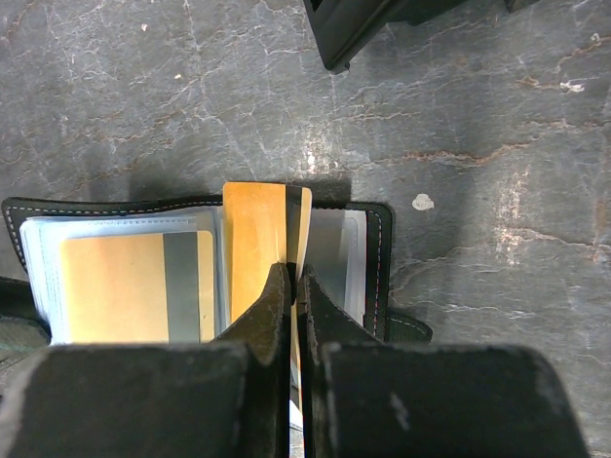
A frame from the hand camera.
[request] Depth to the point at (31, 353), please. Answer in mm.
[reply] The depth is 145 millimeters.
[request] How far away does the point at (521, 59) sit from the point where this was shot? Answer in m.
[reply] The depth is 0.118 meters.
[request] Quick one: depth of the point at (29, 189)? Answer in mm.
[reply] 206 millimeters from the camera.
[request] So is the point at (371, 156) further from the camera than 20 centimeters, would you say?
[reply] no
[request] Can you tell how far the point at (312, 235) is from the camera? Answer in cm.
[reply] Somewhere near 15.2 centimeters.
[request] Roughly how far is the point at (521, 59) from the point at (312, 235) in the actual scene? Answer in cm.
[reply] About 9.1 centimeters apart.
